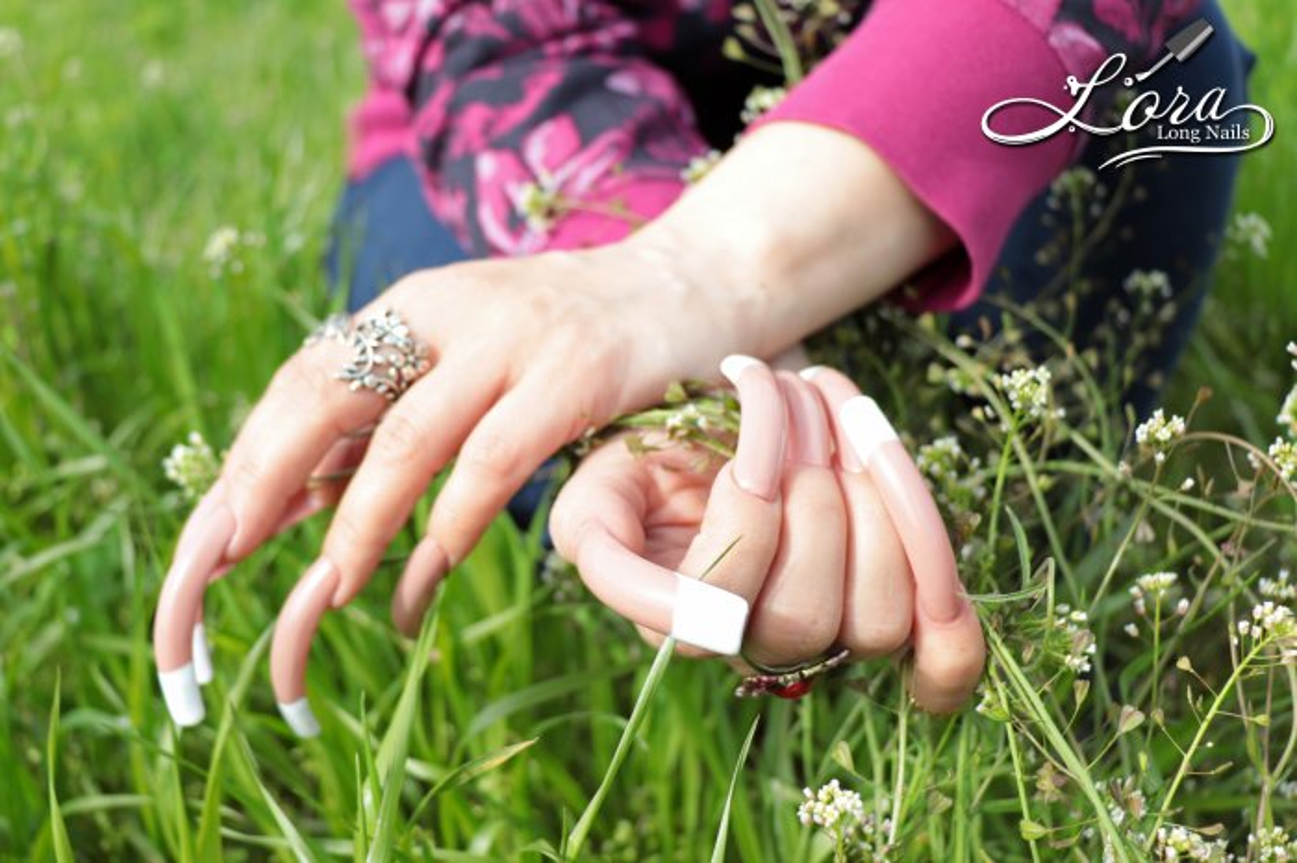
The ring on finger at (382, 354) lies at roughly 46 centimetres from the camera.
